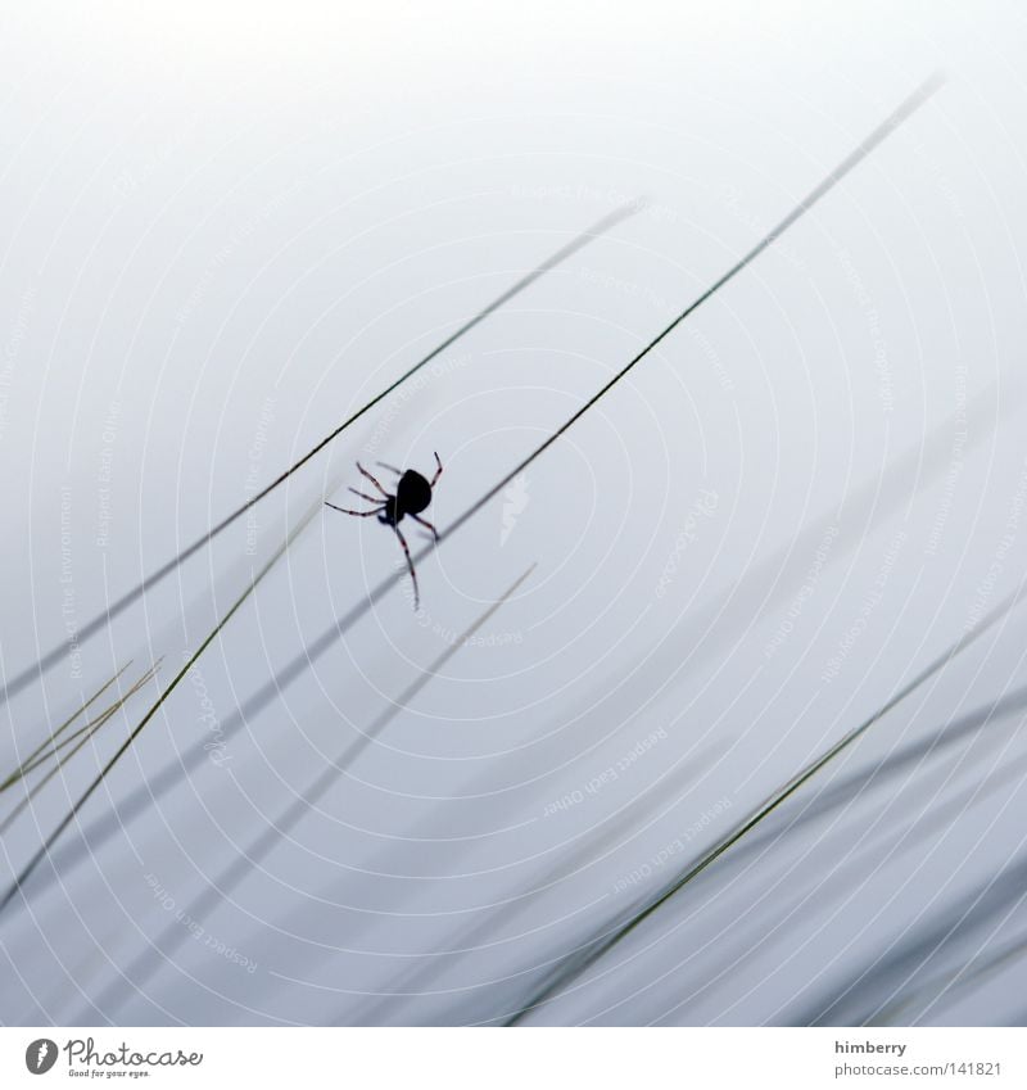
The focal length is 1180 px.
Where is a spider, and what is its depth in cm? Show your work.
Location: (399, 506)
Edges: (390, 466), (419, 607)
Size in pixels = sqrt((419 - 390)**2 + (607 - 466)**2) = 144 px
Actual size ~ 1.4 cm
Distance from the camera = focal length * actual size / size in pixels = 1180 * 1.4 / 144 = 11.5 cm
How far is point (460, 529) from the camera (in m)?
0.115
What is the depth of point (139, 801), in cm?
11.5
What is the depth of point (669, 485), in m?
0.116
